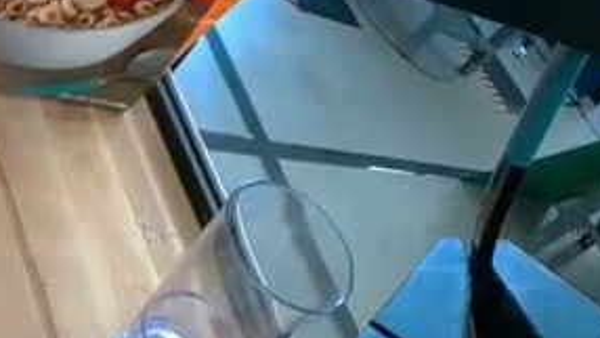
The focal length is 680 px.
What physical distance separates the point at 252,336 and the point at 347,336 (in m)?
1.612

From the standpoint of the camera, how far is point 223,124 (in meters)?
2.276

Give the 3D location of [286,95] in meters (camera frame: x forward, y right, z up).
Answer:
(2.626, -0.040, 0.277)

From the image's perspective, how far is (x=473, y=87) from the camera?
4.060 m

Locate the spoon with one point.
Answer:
[500, 198]

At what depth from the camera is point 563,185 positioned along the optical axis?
9.998 ft

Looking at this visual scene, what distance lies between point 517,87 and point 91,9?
421.0 cm

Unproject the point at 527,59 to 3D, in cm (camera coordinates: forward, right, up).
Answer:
(475.7, 164.9, 79.5)

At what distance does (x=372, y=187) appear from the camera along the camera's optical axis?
8.462 ft

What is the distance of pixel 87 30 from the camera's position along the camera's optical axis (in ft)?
1.674

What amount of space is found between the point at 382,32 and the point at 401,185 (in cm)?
120.3

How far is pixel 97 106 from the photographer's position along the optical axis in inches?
22.76

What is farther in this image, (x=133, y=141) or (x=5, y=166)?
(x=133, y=141)

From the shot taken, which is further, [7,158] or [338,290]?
[7,158]

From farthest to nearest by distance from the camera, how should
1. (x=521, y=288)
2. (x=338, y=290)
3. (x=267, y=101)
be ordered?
1. (x=267, y=101)
2. (x=338, y=290)
3. (x=521, y=288)

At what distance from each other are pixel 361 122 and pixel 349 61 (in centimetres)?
42.9

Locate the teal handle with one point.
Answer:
(544, 110)

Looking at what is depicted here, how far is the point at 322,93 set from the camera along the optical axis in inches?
110.87

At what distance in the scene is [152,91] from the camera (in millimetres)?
623
